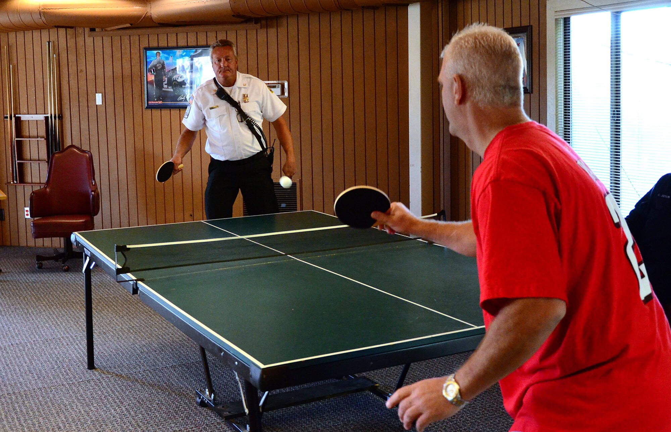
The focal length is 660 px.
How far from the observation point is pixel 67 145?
727 centimetres

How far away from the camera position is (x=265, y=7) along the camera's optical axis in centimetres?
618

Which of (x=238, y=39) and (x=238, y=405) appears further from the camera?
(x=238, y=39)

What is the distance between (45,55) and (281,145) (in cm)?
372

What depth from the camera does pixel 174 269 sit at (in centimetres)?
278

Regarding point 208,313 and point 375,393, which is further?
point 375,393

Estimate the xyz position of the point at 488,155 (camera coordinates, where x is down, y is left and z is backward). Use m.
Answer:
(-0.11, -0.28, -1.19)

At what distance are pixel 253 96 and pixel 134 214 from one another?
2.97 metres

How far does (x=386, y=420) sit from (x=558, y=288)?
2.07 m

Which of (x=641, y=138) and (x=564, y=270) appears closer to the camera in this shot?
(x=564, y=270)

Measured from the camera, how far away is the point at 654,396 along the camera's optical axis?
120cm

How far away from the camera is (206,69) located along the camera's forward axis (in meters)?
6.82

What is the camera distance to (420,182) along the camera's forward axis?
6.00 meters

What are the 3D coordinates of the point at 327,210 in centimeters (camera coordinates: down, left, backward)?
(-6, 8, -682)

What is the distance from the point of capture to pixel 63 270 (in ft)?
20.5

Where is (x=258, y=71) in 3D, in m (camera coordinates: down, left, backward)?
(-1.47, 0.78, -6.73)

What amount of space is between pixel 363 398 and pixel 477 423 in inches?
23.4

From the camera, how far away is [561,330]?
1192 mm

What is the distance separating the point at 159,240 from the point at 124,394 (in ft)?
2.62

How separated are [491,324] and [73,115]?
7040mm

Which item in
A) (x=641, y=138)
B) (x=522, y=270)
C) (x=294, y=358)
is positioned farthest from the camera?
(x=641, y=138)

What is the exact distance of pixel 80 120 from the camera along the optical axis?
7.29 m

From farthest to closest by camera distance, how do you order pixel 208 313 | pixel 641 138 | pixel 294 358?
pixel 641 138, pixel 208 313, pixel 294 358
